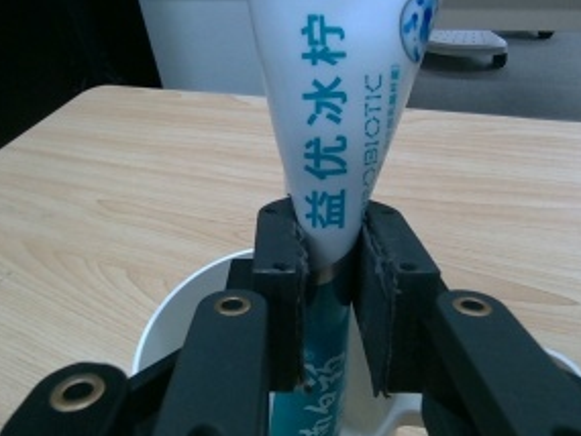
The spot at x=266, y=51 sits 72 mm from the camera.
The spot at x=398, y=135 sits 367 mm from the camera.
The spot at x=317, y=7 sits 65 mm from the camera.
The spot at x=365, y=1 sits 65 mm from the camera.
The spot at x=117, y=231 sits 318 mm from the camera.
